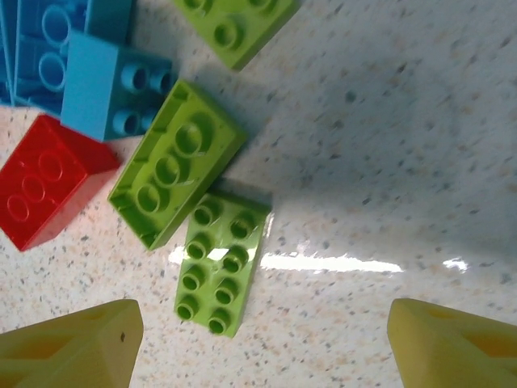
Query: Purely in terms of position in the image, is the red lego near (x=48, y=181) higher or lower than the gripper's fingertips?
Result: In the image, the red lego near (x=48, y=181) appears higher than the gripper's fingertips.
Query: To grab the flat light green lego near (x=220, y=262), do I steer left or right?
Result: That's left.
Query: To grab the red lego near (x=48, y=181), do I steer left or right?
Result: That's left.
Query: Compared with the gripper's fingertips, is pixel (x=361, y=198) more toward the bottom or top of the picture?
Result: Pixel (x=361, y=198) is nearer the top of the picture than the gripper's fingertips.
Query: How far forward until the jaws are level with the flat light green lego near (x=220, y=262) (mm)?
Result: About 41 millimeters.
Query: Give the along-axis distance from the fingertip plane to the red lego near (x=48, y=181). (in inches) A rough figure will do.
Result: 2 inches or so.
